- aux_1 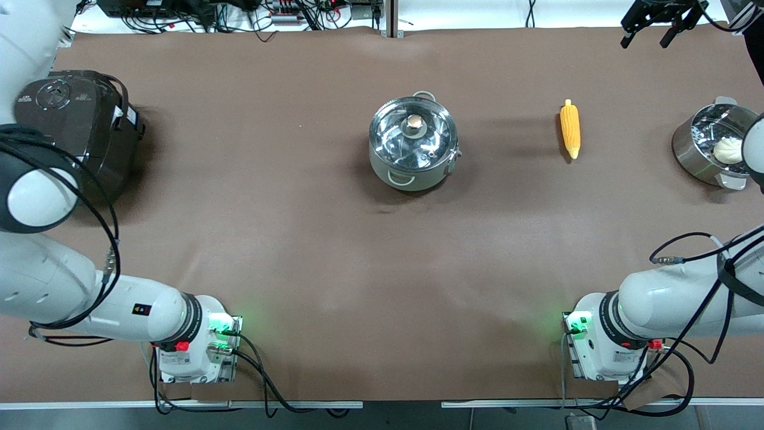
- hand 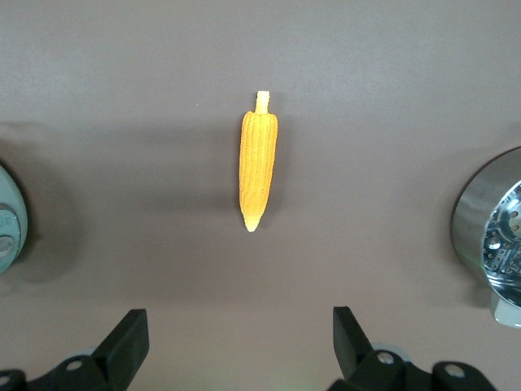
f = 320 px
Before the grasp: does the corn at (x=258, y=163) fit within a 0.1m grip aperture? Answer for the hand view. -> Yep.
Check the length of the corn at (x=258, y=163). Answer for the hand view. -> 0.21m.
